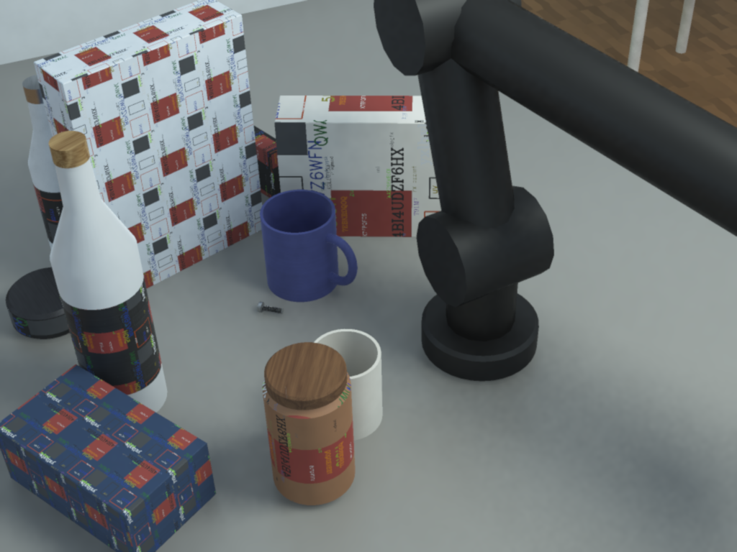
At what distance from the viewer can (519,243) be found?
1008 mm

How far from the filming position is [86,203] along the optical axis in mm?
911

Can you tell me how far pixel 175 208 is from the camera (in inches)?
46.31

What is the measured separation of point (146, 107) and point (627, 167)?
48.7 cm

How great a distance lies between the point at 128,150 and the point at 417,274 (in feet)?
1.121

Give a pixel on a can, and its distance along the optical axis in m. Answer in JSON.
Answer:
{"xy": [37, 305], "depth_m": 1.136}

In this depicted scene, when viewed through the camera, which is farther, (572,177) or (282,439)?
(572,177)

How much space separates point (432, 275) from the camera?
105.6 cm

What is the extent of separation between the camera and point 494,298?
3.427 feet

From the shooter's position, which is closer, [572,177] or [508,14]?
[508,14]

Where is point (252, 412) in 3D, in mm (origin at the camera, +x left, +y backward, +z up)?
(113, -1061, -133)

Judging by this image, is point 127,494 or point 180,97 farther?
point 180,97

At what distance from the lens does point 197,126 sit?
3.744ft

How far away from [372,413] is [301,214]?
0.279 meters

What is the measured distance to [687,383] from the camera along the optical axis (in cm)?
107.7

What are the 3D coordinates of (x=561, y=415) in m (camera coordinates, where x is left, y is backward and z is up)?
(-0.186, -1.048, -0.135)

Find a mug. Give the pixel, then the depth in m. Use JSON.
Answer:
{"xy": [303, 253], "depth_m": 1.140}

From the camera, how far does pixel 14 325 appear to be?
1151 millimetres

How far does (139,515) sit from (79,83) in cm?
40.6
